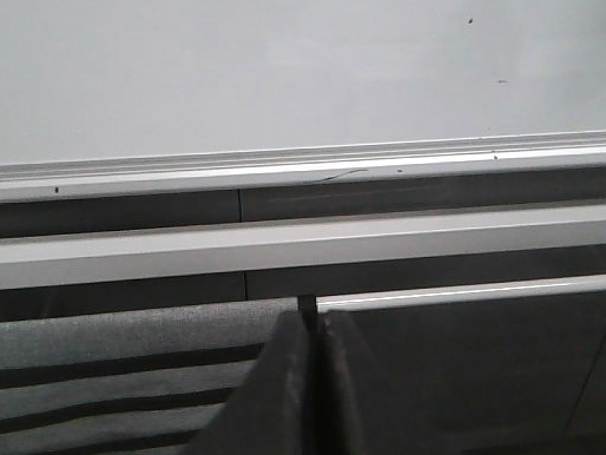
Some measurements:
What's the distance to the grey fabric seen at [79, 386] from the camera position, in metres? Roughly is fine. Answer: Approx. 0.36 metres.
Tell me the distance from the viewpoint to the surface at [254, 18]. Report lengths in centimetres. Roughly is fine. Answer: Approx. 24 centimetres.
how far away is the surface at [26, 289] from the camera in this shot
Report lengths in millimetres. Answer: Approx. 319 millimetres.
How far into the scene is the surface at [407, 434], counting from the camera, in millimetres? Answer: Approx. 75 millimetres.
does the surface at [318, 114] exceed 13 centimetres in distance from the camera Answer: Yep.
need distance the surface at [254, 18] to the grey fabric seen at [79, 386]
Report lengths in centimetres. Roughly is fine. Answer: Approx. 25 centimetres.
